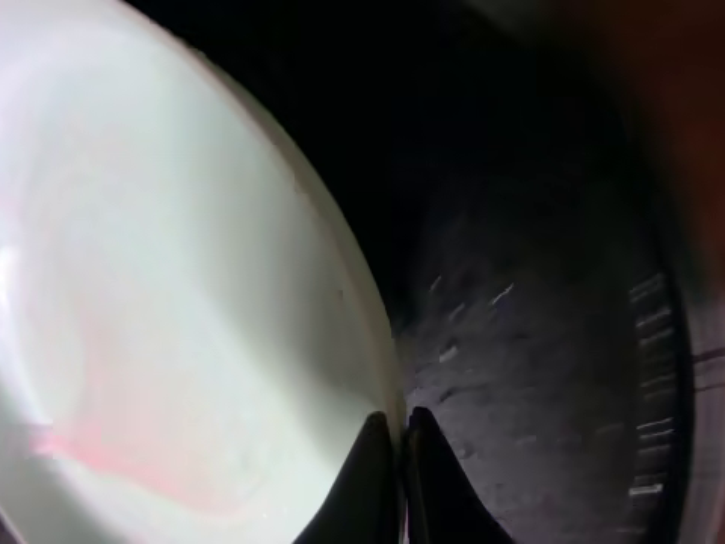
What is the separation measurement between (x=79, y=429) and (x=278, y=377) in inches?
3.18

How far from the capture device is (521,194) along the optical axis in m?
0.18

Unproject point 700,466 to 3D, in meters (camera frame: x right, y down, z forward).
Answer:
(0.136, 0.078, 0.189)

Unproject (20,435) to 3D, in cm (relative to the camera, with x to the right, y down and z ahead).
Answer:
(-11.0, 5.3, 16.2)

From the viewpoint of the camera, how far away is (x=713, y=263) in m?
0.18

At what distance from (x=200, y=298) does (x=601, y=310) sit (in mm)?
145

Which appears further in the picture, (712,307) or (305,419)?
(712,307)

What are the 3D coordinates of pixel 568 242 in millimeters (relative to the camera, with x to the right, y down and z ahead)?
(78, -11, 181)

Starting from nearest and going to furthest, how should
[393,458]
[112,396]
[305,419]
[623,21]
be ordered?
[393,458]
[305,419]
[112,396]
[623,21]

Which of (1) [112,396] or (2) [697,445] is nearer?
(1) [112,396]

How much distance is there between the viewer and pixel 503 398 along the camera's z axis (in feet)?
0.62

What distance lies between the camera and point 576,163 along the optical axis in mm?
178

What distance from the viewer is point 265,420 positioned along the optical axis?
4.96 inches

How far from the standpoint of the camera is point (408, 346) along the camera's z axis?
0.19 metres

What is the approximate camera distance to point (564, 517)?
7.61 inches

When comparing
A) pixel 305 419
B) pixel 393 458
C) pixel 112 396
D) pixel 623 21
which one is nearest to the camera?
pixel 393 458

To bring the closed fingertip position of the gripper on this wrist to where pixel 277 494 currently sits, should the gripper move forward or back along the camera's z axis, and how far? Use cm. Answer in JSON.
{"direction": "forward", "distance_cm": 3.6}

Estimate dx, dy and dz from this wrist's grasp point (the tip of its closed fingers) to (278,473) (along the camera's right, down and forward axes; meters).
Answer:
(-0.026, 0.018, 0.034)

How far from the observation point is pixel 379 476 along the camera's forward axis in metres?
0.07

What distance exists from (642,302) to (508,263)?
0.177ft

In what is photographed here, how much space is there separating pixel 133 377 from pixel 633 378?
0.18 metres

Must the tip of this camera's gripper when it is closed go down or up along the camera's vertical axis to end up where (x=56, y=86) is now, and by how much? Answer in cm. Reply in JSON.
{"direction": "up", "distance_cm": 7.8}

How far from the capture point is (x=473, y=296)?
0.607ft

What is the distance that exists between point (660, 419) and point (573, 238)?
3.18 inches

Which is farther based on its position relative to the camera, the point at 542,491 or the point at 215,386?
the point at 542,491

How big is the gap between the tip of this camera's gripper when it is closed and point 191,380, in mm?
63
